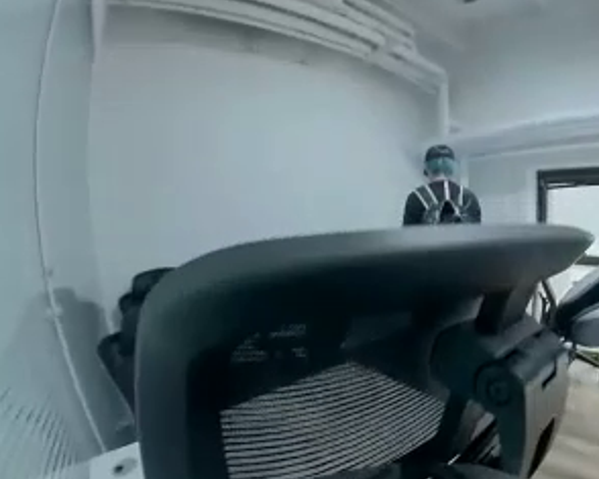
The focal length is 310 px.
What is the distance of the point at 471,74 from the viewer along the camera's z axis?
2.71 m

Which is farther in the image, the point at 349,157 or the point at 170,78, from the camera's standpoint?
the point at 349,157

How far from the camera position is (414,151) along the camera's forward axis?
301.9 centimetres

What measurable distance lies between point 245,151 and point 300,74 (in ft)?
2.58

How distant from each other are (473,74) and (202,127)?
250.6 cm

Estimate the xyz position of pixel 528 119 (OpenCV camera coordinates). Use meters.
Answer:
(1.909, -1.206, 2.240)

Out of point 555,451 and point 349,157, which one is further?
point 349,157

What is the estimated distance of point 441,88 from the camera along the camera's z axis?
2795mm

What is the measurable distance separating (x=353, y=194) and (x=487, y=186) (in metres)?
1.44

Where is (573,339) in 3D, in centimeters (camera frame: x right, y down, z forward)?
(17.8, 6.0, 14.1)

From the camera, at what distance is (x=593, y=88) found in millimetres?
1726

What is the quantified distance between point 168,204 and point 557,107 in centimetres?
308.3

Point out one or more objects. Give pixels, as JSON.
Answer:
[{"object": "mesh backrest", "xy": [353, 343]}]

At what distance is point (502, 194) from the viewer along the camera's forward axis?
2.69 metres

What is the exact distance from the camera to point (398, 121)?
9.590 ft

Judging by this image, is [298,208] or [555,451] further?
[298,208]

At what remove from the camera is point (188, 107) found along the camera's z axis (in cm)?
216.1

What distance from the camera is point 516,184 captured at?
2.56m
